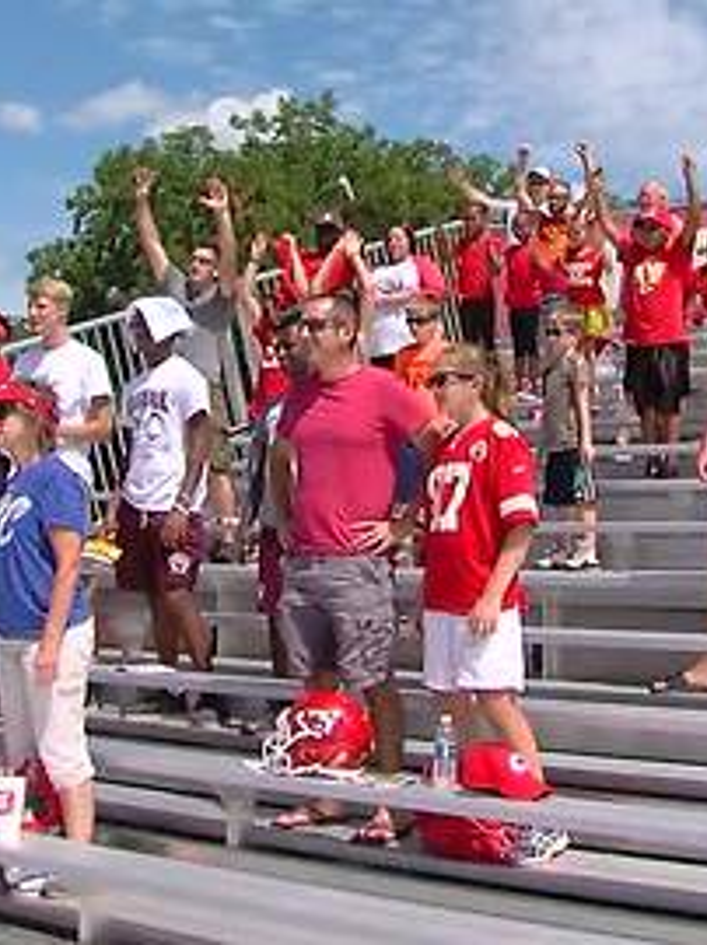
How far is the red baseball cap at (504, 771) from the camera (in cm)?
511.1
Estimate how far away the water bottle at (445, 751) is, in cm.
549.6
